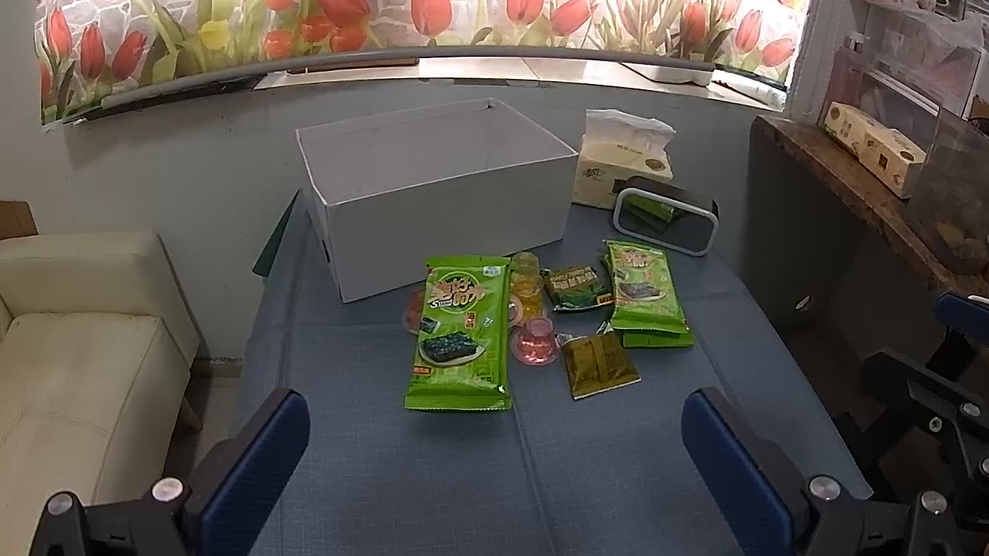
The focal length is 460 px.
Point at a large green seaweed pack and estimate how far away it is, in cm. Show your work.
Position in the image: (459, 363)
Edges: (419, 333), (507, 333)
Span in the image = 507 − 419 = 88 px
True span ≈ 7.4 cm
Distance = focal length × true span / span in the image = 460 × 7.4 / 88 = 38.7 cm
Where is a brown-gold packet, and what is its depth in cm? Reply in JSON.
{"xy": [599, 363], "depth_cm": 40.2}
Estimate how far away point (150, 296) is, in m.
0.718
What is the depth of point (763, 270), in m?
1.096
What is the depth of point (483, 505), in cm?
30.5
